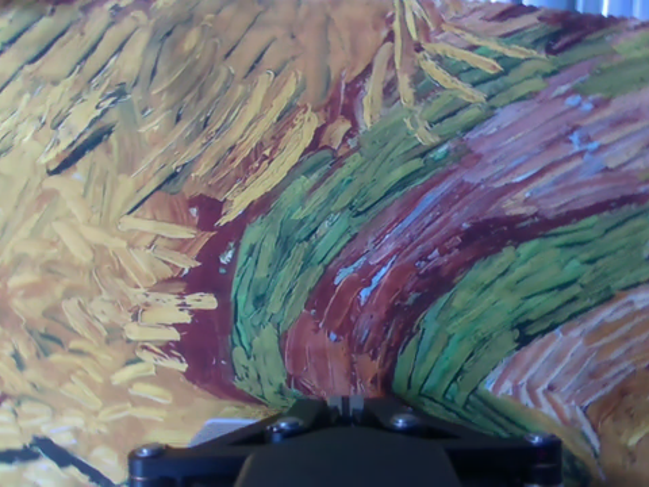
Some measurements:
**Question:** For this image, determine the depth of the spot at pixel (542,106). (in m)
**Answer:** around 0.430 metres

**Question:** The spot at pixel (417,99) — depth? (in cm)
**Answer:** around 43.8 centimetres

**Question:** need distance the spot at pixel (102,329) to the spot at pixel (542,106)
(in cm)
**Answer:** around 36.0 centimetres

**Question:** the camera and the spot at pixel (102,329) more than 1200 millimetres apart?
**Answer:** no

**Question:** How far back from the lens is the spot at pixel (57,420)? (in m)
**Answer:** around 0.466 metres

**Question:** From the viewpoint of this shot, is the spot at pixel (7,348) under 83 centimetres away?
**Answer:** yes

